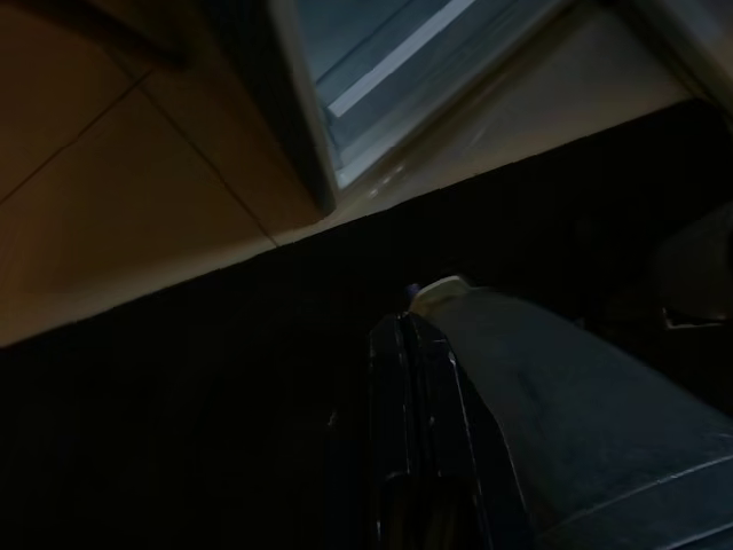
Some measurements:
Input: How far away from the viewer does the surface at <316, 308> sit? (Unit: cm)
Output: 64 cm
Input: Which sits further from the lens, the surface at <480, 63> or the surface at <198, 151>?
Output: The surface at <198, 151>
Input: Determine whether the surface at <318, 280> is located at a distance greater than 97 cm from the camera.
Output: No
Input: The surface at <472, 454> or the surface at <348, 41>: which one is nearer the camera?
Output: The surface at <472, 454>
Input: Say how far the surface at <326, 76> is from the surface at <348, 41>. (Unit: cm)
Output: 3 cm
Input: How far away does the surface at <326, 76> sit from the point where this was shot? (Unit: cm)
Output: 35 cm
